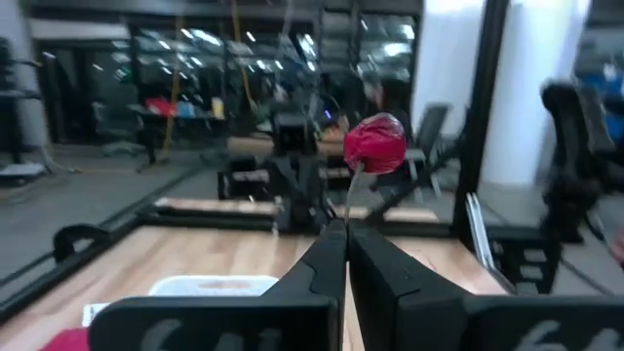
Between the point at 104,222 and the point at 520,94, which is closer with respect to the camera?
the point at 104,222

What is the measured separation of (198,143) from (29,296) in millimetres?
4698

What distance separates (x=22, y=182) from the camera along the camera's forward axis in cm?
358.7

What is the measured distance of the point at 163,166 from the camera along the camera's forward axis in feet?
15.505

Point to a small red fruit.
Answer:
(375, 144)

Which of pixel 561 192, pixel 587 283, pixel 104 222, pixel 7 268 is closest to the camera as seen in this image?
pixel 561 192

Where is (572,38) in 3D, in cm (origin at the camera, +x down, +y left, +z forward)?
(-192.0, -352.1, 426.9)

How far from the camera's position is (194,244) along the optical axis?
26.23 inches

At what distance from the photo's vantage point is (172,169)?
456.9 centimetres

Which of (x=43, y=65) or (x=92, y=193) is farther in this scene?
(x=43, y=65)

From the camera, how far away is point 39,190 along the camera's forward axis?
3.408 m

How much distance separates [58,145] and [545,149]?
7528 millimetres

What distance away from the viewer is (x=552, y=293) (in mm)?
764

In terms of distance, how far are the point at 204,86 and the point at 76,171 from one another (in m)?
2.080

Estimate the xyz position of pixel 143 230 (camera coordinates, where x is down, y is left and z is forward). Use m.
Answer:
(0.118, 0.390, 0.713)

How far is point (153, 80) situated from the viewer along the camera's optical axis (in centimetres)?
474.9

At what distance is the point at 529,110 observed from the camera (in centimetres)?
455.0

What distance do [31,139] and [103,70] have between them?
4.475ft
